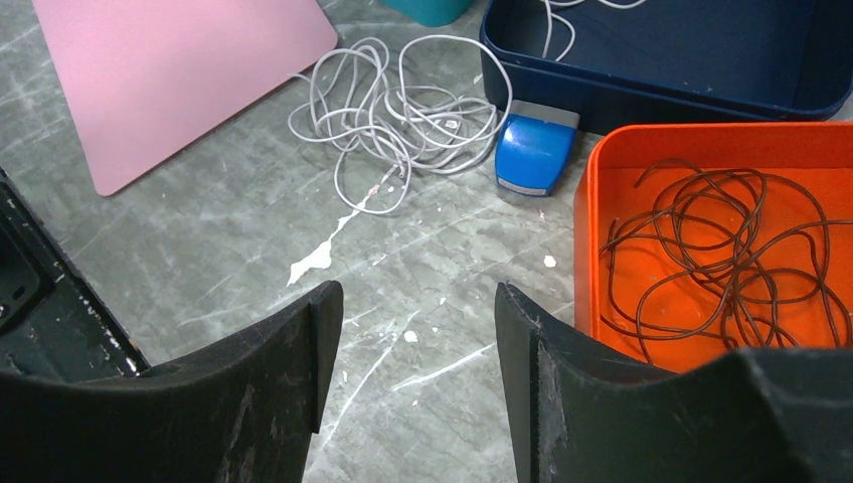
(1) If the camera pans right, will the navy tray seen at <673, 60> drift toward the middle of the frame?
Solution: yes
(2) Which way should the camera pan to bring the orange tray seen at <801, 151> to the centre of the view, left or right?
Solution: right
